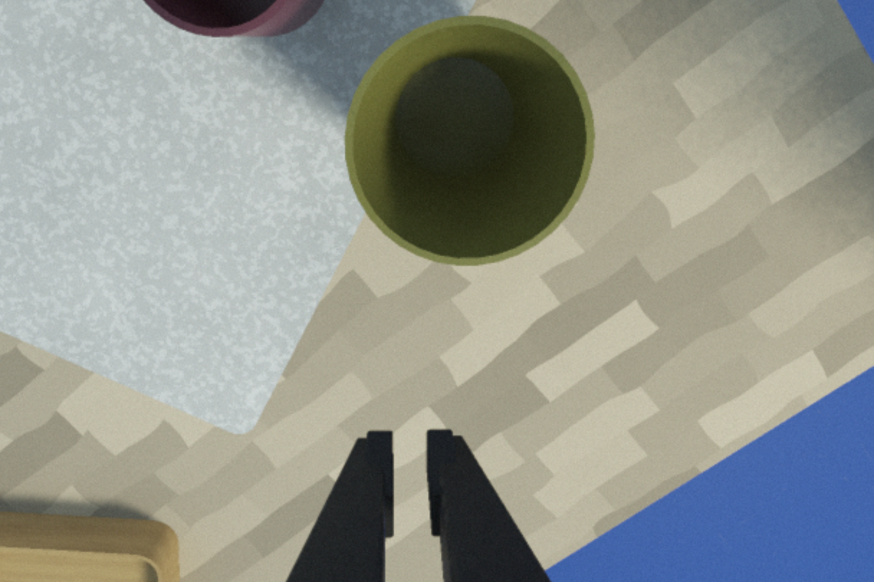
[request] What direction, left or right, puts the gripper in line with the tray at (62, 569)?
[reply] left
[request] Relative to the gripper, how far over to the left or right is the cup at (469, 140), in inches? Positive means right.
[reply] 1.4
[request] Does the robot need to move its hand up or down, as its camera sees things, to point at the cup at (469, 140)?
[reply] up
